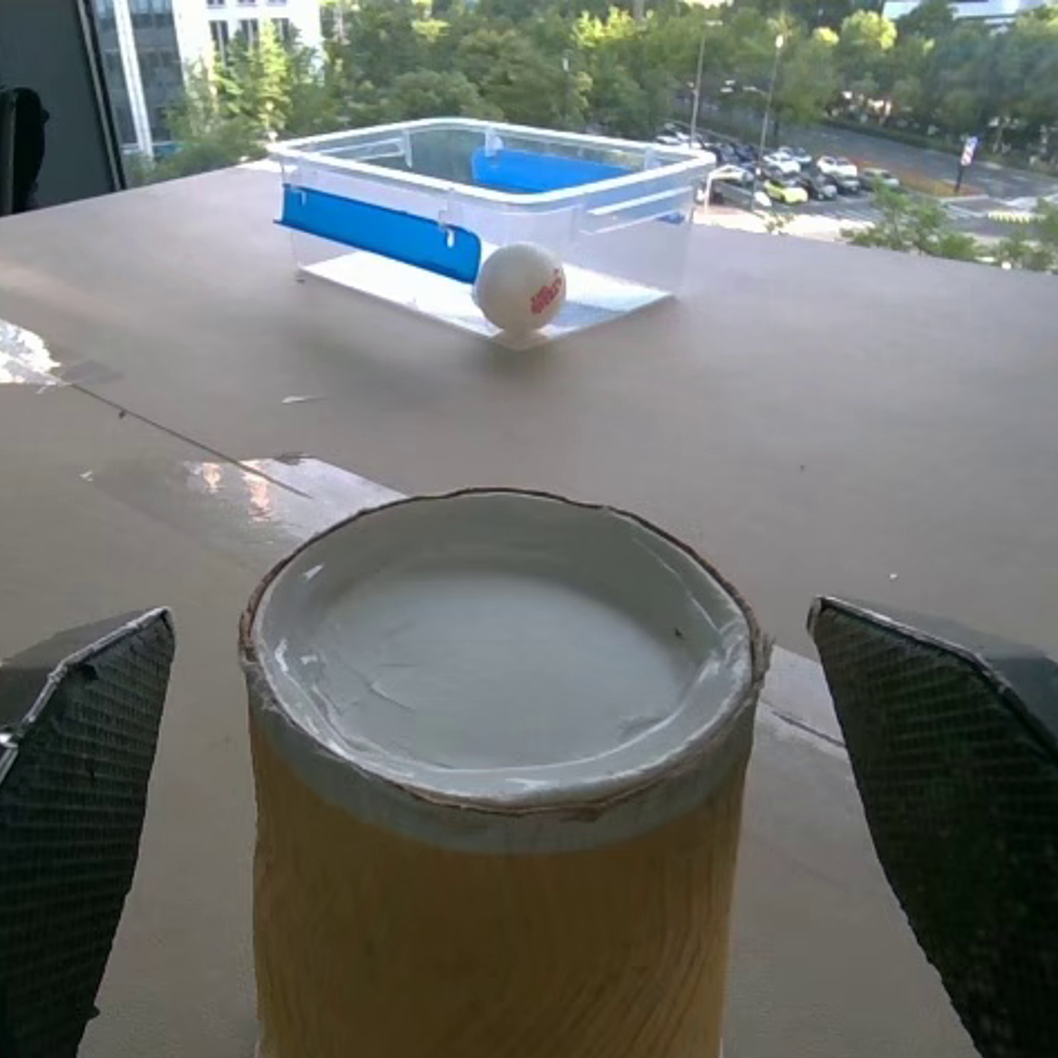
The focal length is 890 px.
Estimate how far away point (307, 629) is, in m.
0.095
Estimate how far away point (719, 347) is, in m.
0.387
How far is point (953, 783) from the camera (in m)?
0.074
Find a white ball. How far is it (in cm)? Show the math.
Pixel: (522, 278)
Endpoints: (489, 319), (554, 255)
Size in the image = √((554 − 489)² + (319 − 255)²) = 91 px
True size ≈ 3.8 cm
Distance = focal length × true size / size in the image = 890 × 3.8 / 91 = 37.2 cm
